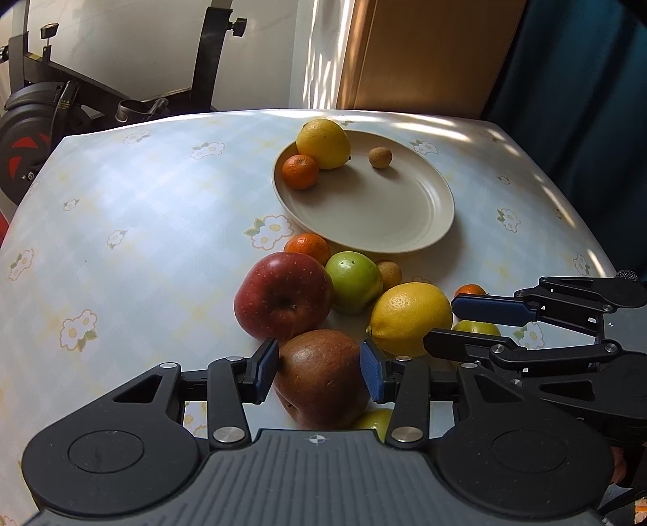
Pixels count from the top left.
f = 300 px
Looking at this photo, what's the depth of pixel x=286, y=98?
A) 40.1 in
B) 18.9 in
A)
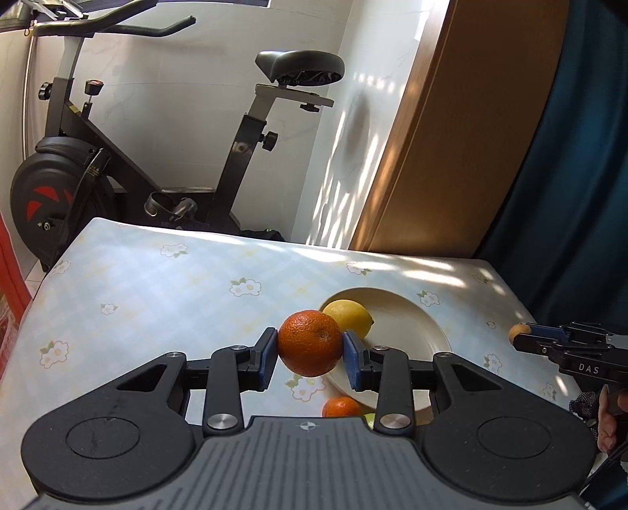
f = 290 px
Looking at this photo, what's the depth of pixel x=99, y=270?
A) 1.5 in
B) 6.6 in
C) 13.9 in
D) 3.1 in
C)
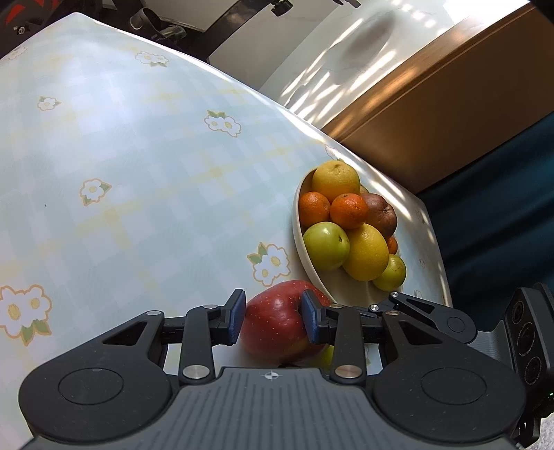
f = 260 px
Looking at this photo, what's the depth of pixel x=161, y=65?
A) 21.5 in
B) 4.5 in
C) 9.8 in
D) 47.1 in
C)
